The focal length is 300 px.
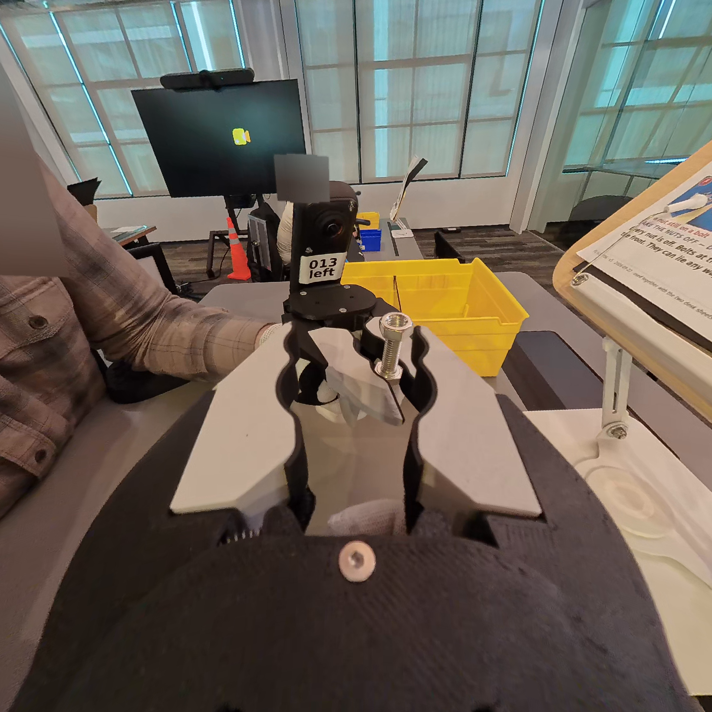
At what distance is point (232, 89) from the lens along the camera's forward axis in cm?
292.8

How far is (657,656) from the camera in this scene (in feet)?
0.142

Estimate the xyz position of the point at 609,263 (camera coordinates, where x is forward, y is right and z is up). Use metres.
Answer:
(0.248, 0.210, 0.077)

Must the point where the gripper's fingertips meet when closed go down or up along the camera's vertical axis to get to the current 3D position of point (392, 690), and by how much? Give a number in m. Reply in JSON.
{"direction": "down", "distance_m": 0.057}

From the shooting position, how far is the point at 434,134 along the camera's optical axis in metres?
4.383

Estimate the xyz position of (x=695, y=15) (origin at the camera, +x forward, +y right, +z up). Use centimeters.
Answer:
(345.3, 392.4, 394.2)

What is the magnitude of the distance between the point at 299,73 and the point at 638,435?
17.666ft

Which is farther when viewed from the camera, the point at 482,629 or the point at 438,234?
the point at 438,234

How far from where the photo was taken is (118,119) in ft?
14.048

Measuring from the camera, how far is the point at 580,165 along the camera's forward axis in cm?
430.9

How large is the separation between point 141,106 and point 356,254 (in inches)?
125.65

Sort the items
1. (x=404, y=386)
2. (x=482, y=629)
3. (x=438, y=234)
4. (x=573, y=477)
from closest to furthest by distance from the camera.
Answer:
(x=482, y=629), (x=573, y=477), (x=404, y=386), (x=438, y=234)

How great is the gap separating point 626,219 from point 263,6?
524.4 cm

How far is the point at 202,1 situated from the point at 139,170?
7.589ft

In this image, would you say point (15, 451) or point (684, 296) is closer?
point (684, 296)

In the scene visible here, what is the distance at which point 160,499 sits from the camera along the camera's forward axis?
62 millimetres

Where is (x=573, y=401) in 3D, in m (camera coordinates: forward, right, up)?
(0.374, 0.272, -0.057)

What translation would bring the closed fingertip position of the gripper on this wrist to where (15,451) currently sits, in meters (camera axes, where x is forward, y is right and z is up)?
(0.122, -0.314, -0.102)

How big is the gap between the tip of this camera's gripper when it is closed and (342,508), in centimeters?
20.5

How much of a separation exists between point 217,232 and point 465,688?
455.0 cm

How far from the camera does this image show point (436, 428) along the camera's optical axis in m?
0.079

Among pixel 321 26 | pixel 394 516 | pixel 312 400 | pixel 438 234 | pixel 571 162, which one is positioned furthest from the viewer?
pixel 571 162

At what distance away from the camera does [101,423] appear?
0.385m

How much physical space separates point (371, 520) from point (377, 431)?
0.336 ft

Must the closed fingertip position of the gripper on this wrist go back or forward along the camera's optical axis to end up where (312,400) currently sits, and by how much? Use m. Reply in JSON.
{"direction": "forward", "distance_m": 0.061}

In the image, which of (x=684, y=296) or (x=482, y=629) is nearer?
(x=482, y=629)

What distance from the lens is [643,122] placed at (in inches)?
158.77
